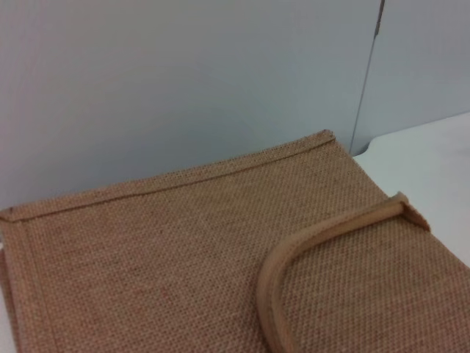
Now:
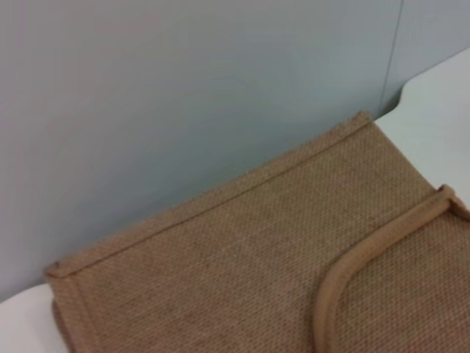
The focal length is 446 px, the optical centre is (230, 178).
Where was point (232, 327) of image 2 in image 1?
[175, 283]
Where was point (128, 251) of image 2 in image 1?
[85, 210]
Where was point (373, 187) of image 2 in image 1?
[331, 190]
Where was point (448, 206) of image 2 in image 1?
[401, 210]
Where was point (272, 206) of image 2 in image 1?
[234, 193]
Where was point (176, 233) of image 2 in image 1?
[136, 202]
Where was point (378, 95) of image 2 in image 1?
[347, 144]
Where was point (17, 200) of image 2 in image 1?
out of view
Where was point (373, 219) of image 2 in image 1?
[328, 214]
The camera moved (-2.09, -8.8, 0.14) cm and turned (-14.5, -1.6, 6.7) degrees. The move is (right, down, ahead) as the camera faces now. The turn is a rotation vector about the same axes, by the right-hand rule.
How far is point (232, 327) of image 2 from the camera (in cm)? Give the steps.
Same point in image 1: (175, 283)
Lens distortion: small
Corrected for the turn = (175, 283) rotated by (14.5, 1.6, -6.7) degrees = (195, 173)
Parallax in y = 173 - 327 = -154 px
Pixels from centre = 173 - 178 = -5 px
Depth = (focal length * move down - pixels from centre * move ahead) / parallax = (446 * (-8.8) - (-5) * 0.14) / (-154) = (-3924.8 - (-0.7)) / (-154) = -3924.1 / (-154) = 25.5 cm
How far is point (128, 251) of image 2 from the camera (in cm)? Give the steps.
Same point in image 1: (85, 210)
Lens distortion: small
Corrected for the turn = (85, 210) rotated by (14.5, 1.6, -6.7) degrees = (95, 113)
Parallax in y = 113 - 251 = -138 px
Pixels from centre = 113 - 178 = -65 px
Depth = (focal length * move down - pixels from centre * move ahead) / parallax = (446 * (-8.8) - (-65) * 0.14) / (-138) = (-3924.8 - (-9.1)) / (-138) = -3915.7 / (-138) = 28.4 cm
